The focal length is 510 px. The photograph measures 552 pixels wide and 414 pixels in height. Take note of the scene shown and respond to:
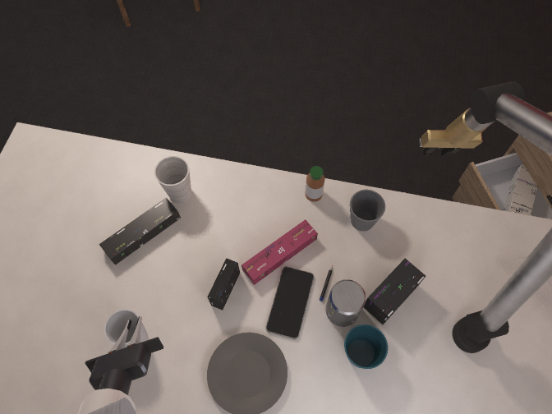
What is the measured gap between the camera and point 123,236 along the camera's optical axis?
1.165 metres

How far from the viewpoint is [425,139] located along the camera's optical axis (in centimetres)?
95.9

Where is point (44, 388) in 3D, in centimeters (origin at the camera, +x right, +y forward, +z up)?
(-47.4, 106.1, -37.2)

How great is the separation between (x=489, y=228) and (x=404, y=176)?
1.126 m

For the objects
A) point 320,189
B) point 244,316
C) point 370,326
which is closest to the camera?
point 370,326

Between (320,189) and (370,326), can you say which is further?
(320,189)

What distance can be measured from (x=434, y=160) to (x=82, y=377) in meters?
1.805

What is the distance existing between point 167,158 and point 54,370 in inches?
20.02

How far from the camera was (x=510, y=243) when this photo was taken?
1.191 m

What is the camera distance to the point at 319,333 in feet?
3.620

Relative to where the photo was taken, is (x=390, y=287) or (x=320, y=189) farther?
(x=320, y=189)

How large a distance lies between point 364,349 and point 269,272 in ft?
0.873

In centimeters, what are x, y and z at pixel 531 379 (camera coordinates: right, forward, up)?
(53.8, 105.4, -36.3)

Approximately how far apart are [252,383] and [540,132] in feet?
2.372

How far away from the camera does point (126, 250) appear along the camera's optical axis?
1.163m

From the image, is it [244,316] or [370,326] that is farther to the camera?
[244,316]

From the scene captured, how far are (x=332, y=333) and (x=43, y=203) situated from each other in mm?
754

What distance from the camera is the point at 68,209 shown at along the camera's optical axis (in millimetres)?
1242

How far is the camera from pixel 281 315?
43.84 inches

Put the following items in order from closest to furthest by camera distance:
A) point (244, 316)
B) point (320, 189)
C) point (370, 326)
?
point (370, 326) < point (244, 316) < point (320, 189)

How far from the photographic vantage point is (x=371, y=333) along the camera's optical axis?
1055 millimetres

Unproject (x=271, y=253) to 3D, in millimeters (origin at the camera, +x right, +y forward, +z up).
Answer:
(-10, 1148, -105)

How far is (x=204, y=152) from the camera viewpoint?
2.380m
